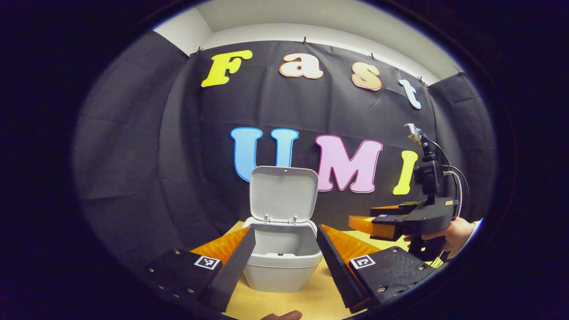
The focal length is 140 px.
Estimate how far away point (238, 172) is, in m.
0.706
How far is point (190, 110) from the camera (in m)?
0.650
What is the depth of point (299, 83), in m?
0.641
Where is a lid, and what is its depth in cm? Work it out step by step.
Pixel: (283, 187)
Opposite edges: (250, 192), (316, 196)
Apparent size = √((316 - 250)² + (196 - 192)²) = 66 px
Real size ≈ 19.4 cm
Distance = focal length × real size / apparent size = 140 × 19.4 / 66 = 41.2 cm
